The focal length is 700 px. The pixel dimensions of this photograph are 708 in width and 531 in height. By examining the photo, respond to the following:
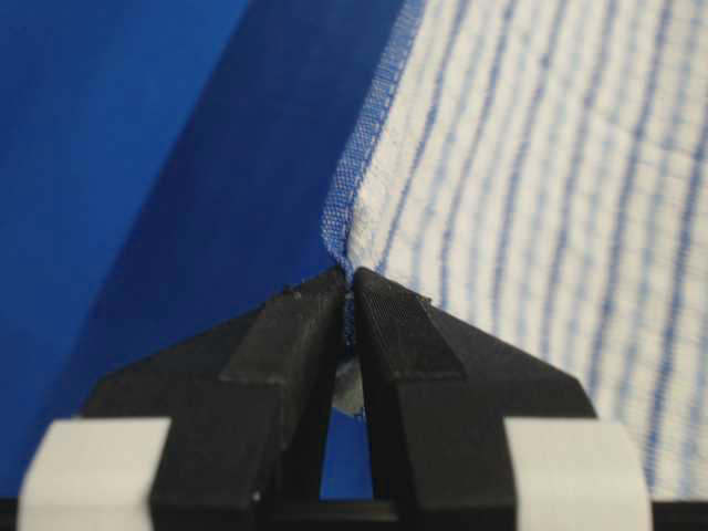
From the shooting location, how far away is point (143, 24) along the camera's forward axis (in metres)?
0.31

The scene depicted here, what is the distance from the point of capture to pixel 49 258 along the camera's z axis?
0.879 feet

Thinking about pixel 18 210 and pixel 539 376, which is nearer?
pixel 539 376

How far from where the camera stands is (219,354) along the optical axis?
10.3 cm

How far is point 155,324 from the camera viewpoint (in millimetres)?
258

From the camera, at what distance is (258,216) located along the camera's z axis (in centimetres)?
27.4

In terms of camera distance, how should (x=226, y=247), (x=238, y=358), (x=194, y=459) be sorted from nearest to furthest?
(x=194, y=459) → (x=238, y=358) → (x=226, y=247)

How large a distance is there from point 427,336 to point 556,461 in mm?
38

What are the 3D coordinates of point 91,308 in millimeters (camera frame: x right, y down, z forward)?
(-93, 17, 260)

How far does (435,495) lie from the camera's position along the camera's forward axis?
0.07 meters

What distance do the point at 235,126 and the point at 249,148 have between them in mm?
12

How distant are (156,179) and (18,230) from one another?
0.183 ft

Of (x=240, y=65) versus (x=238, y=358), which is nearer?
(x=238, y=358)

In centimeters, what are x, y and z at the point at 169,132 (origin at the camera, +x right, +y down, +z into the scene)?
(-7.1, -5.3, 29.0)

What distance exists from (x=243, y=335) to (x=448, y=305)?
152 millimetres

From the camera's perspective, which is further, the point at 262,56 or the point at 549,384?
the point at 262,56

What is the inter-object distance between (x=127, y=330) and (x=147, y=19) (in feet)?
0.46

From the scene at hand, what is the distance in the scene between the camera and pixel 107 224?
27.5 cm

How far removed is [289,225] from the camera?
0.27m

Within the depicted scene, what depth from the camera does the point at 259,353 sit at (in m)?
0.10

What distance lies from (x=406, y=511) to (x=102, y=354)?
0.641ft

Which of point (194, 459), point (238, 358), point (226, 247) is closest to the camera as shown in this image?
point (194, 459)

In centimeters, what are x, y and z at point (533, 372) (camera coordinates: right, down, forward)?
(2.6, 1.5, 9.6)
